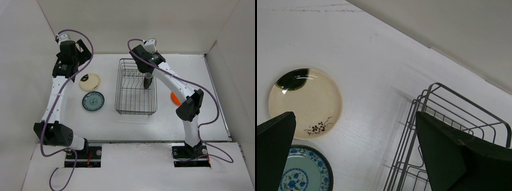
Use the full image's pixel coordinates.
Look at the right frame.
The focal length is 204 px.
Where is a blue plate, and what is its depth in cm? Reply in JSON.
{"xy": [300, 181], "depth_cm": 40.2}
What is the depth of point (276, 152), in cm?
11.5
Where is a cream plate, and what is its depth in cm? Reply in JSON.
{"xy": [311, 104], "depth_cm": 43.9}
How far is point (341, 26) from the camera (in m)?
0.504
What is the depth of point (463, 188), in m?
0.079
